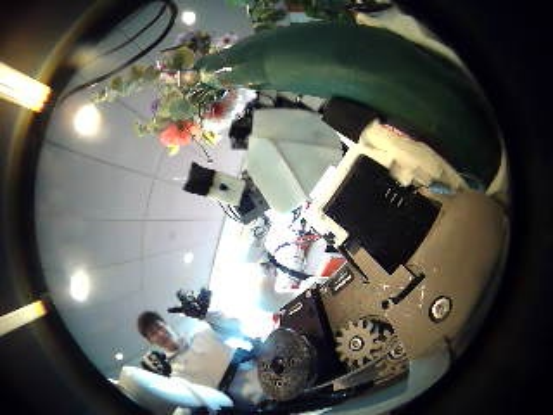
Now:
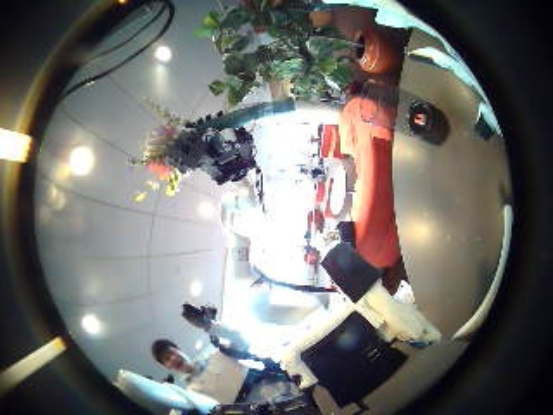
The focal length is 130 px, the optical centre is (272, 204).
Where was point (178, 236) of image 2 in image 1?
[177, 201]
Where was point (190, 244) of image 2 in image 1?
[189, 211]
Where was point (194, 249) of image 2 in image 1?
[191, 217]
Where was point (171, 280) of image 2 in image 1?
[165, 247]
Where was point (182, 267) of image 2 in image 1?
[177, 233]
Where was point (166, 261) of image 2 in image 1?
[162, 227]
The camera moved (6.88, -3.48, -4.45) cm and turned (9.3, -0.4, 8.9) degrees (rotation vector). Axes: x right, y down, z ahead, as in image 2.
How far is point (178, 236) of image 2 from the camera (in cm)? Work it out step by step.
Same point in image 1: (177, 201)
Lens distortion: too large to triangulate
Depth ≈ 180.2 cm
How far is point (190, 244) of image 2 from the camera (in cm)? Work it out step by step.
Same point in image 1: (189, 211)
Lens distortion: too large to triangulate
Depth ≈ 209.2 cm
